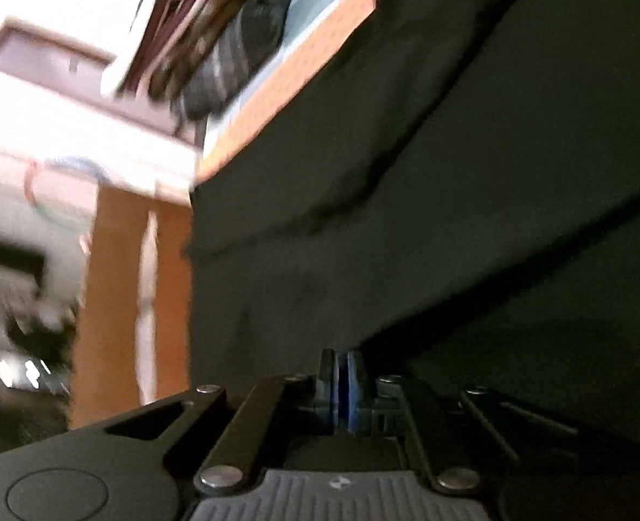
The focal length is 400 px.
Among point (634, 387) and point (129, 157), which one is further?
point (129, 157)

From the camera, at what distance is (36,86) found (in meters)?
2.164

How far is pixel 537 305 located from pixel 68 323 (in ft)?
15.920

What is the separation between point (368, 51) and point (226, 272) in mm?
239

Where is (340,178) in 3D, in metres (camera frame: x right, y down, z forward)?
(0.013, -0.055, 0.269)

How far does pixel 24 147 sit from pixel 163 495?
3072 mm

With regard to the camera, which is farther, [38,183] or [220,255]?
[38,183]

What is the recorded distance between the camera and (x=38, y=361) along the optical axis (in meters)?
3.831

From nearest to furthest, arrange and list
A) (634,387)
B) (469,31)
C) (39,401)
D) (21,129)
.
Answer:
(634,387), (469,31), (21,129), (39,401)

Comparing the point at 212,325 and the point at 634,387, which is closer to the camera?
the point at 634,387

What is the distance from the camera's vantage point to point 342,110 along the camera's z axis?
289mm

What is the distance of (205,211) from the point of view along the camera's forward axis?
1.481 feet

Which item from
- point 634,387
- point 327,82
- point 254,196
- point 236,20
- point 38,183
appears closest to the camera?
point 634,387

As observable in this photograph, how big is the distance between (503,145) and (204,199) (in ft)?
1.163

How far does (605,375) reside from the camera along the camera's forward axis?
0.414ft

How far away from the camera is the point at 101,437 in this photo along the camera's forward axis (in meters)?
0.062

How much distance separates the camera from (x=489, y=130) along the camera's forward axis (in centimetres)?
19.8

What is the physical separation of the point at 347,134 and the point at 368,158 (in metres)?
0.036

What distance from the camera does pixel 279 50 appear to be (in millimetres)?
459

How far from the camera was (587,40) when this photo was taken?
15.6 centimetres

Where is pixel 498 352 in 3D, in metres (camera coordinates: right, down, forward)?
(0.081, 0.042, 0.169)

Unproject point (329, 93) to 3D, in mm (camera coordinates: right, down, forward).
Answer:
(7, -137, 312)

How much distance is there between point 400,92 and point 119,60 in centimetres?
39.0
